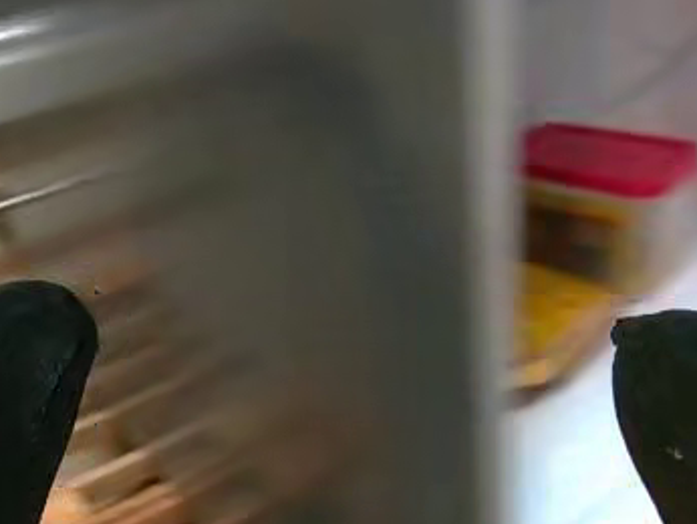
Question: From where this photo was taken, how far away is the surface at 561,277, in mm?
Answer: 416 mm.

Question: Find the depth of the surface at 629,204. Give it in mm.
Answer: 392 mm.

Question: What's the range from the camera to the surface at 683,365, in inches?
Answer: 3.4 in.

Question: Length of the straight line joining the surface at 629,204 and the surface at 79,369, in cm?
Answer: 34.2 cm.

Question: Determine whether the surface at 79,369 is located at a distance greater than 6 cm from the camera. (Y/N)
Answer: Y.

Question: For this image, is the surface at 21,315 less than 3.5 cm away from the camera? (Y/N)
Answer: N.

